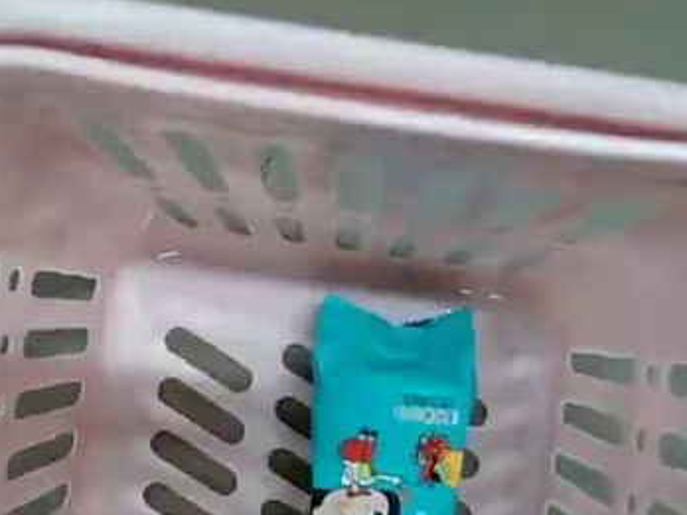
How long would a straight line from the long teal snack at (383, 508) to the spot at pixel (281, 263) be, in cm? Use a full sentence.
Between the long teal snack at (383, 508) and the spot at pixel (281, 263), the distance is 8.7 cm.
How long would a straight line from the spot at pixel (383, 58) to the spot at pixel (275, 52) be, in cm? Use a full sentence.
Between the spot at pixel (383, 58) and the spot at pixel (275, 52), the distance is 1.6 cm.
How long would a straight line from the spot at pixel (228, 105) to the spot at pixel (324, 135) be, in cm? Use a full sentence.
Between the spot at pixel (228, 105) and the spot at pixel (324, 135), the distance is 1.6 cm.
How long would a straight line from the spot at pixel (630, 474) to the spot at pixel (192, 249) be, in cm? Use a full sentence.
Between the spot at pixel (630, 474) and the spot at pixel (192, 249), the distance is 15.3 cm.
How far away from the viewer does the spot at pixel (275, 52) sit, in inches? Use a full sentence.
The camera sees the spot at pixel (275, 52) at a depth of 4.6 in.
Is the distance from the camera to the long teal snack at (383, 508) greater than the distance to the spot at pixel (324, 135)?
Yes
